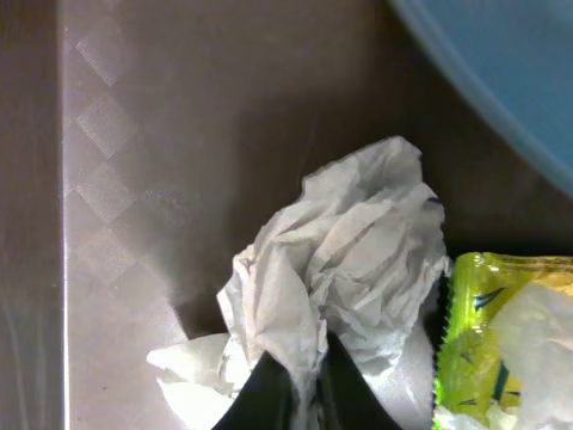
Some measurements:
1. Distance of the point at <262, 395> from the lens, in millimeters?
approx. 63 mm
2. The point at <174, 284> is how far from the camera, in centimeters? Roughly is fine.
approx. 11 cm
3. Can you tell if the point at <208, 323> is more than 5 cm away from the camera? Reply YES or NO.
YES
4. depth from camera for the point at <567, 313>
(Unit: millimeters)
approx. 79 mm
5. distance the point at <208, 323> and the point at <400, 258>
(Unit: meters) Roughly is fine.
approx. 0.06 m
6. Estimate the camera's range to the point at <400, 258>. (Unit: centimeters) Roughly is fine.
approx. 9 cm
